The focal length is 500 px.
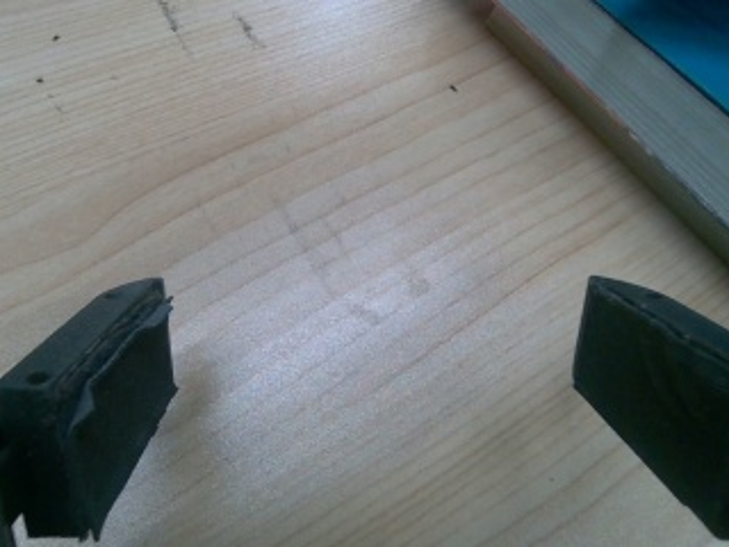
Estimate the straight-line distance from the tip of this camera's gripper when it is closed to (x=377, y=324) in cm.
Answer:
1.2

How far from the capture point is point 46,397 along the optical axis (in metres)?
0.055

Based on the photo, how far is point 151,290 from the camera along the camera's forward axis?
8.2 cm

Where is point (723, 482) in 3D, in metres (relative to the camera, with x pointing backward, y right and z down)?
(-0.069, 0.047, 0.027)

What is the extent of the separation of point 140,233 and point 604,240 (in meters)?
0.127

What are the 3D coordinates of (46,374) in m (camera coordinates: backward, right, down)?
(-0.058, -0.040, 0.013)

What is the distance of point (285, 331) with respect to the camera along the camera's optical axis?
4.72 inches

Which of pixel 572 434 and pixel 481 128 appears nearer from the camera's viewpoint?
pixel 572 434

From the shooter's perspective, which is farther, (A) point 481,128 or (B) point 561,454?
(A) point 481,128

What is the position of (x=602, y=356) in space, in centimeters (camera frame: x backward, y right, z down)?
(-9.0, 4.1, 1.5)

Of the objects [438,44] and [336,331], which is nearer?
[336,331]

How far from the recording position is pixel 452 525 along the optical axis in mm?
108

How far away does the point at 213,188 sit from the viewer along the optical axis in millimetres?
133

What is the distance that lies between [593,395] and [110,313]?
8.5cm

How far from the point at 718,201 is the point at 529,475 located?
8.1 cm

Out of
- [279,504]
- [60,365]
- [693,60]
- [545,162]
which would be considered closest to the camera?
[60,365]

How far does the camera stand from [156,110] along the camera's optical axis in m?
0.140

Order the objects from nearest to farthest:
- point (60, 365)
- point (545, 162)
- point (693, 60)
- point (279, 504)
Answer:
1. point (60, 365)
2. point (279, 504)
3. point (693, 60)
4. point (545, 162)

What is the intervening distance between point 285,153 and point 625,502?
0.395 feet

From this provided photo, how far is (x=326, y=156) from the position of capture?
0.142 metres

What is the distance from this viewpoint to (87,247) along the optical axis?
4.76 inches

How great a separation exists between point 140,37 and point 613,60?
13.8 cm

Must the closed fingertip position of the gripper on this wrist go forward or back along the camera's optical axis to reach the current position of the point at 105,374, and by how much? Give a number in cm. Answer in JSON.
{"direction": "back", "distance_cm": 4.8}

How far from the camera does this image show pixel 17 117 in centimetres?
13.3

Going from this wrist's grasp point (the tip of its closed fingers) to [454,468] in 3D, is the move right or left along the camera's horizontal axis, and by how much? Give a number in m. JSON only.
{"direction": "right", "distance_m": 0.021}

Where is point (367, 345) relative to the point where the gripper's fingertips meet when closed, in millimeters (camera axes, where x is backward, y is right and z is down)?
(-8, 1, 10)

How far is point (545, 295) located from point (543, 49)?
7.4cm
